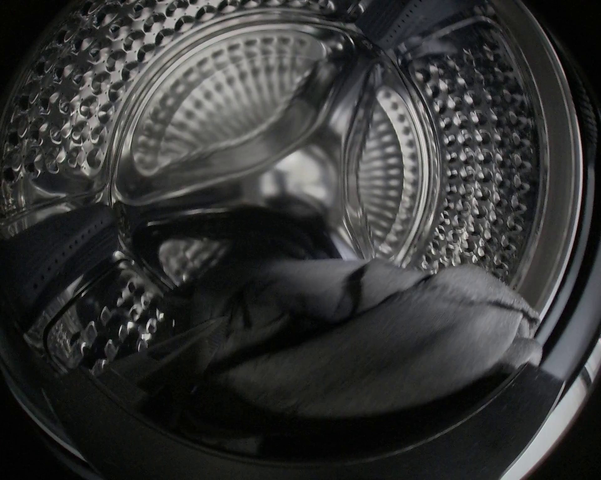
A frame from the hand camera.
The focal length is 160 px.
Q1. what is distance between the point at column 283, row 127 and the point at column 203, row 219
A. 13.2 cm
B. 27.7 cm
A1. A

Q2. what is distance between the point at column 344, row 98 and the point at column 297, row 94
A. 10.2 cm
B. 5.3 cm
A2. B

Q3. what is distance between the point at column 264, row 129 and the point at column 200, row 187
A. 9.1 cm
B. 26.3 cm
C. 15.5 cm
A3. A

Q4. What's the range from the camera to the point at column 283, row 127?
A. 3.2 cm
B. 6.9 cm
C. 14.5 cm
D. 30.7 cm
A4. C

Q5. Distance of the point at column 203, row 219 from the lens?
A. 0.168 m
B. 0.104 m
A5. A

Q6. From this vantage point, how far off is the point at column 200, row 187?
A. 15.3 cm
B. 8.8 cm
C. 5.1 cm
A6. A

